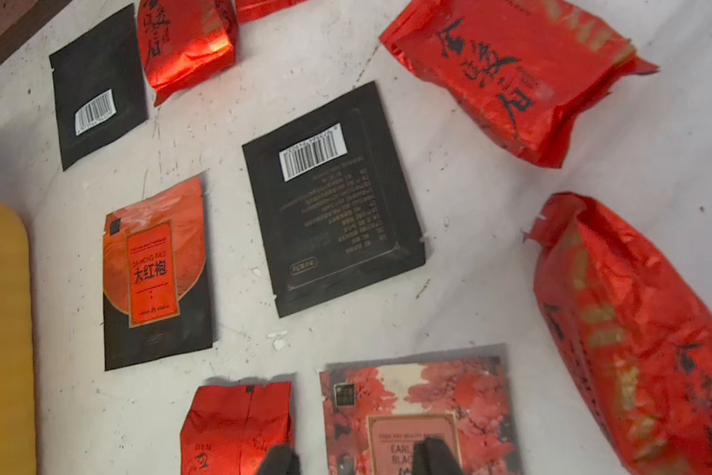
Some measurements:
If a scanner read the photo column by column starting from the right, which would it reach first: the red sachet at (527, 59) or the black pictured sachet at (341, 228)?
The red sachet.
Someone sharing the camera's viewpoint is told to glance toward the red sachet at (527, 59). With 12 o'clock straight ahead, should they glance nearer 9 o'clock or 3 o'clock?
3 o'clock.
